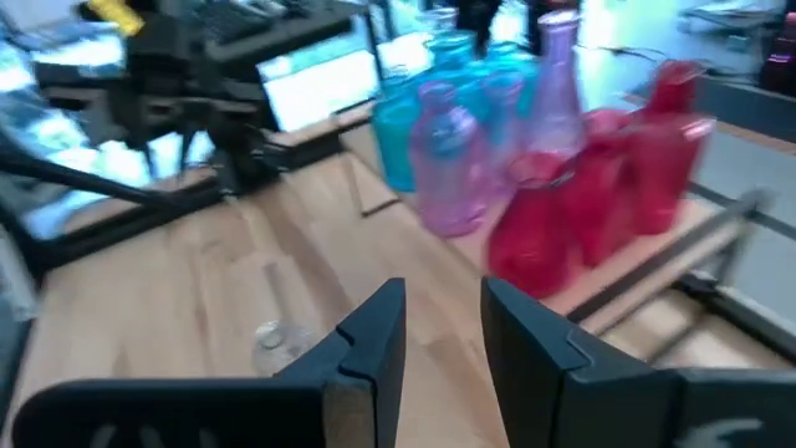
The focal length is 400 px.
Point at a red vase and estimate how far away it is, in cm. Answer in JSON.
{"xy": [529, 244], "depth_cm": 29.2}
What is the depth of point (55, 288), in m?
0.63
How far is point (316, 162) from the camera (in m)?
0.81
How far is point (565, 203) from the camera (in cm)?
28.9
